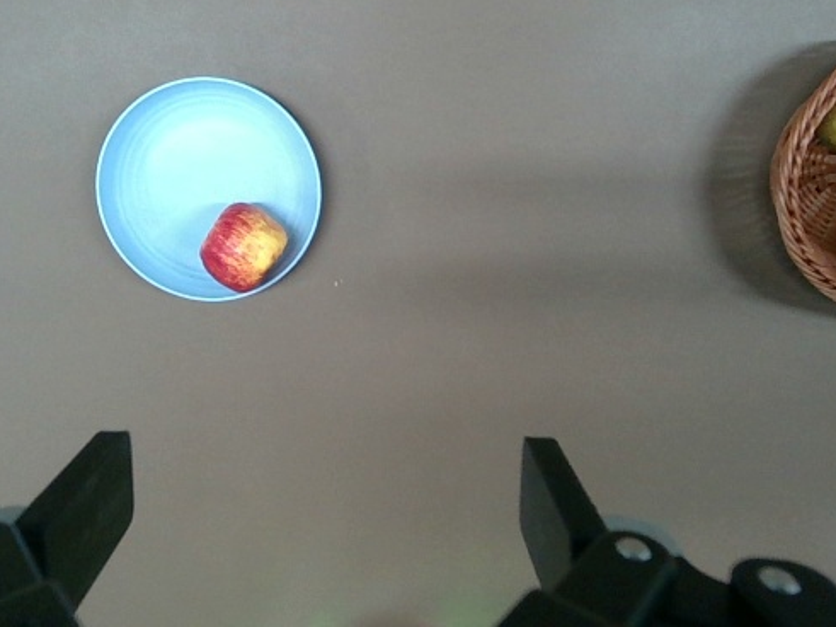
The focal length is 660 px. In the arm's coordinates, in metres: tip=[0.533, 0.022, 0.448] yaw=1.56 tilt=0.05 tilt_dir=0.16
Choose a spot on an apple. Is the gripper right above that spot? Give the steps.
Apple: pixel (246, 246)
Going straight down, the gripper lands at: (354, 224)
Gap right in the picture ≈ -0.087 m
Gap up in the picture ≈ -0.005 m
Picture right, in the arm's axes = (cos(yaw), sin(yaw)) = (cos(1.56), sin(1.56)) = (0.011, 1.000)
Picture up, in the arm's axes = (-sin(yaw), cos(yaw)) = (-1.000, 0.011)
Move = gap right × picture right + gap up × picture up = -0.087 × (0.011, 1.000) + (-0.005) × (-1.000, 0.011) = (0.004, -0.087) m
Goal = tip + move = (0.533, 0.022) + (0.004, -0.087) = (0.537, -0.065) m
Length of the move = √(0.004² + (-0.087)²) = 0.087 m
Lined up (within 0.02 m)? 0.087 ≥ 0.02, so no
